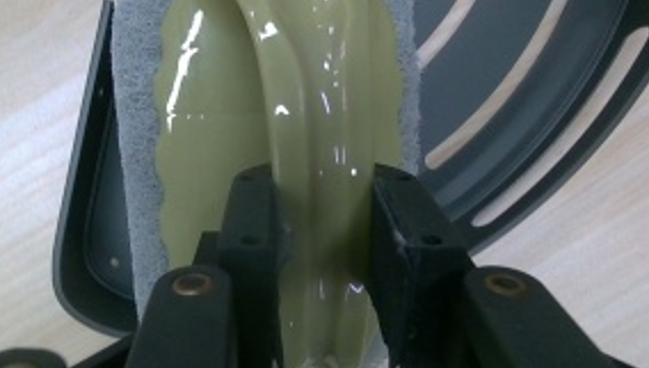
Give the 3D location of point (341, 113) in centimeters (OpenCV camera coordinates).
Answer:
(0.3, -1.4, 9.7)

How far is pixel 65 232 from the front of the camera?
17.6 cm

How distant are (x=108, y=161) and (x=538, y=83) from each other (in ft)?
0.658

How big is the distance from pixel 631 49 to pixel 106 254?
254 millimetres

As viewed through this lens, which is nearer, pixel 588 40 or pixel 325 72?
pixel 325 72

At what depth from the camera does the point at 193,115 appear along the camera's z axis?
11.2 cm

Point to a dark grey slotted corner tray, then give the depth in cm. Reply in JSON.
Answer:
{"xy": [533, 35], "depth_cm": 23.9}

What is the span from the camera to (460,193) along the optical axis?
0.793ft

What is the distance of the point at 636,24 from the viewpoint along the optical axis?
0.760 feet

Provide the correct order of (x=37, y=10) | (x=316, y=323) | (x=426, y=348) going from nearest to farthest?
(x=426, y=348)
(x=316, y=323)
(x=37, y=10)

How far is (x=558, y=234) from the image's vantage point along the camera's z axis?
25.6 centimetres

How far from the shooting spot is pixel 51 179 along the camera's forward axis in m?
0.207

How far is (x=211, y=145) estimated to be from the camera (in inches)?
4.45

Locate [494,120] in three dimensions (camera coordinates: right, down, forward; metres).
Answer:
(0.079, -0.030, 0.241)

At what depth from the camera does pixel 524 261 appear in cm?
25.5

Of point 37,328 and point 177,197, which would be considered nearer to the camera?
point 177,197

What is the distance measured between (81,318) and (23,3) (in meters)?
0.133

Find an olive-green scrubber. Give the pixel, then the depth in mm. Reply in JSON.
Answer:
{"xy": [282, 117], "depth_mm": 93}
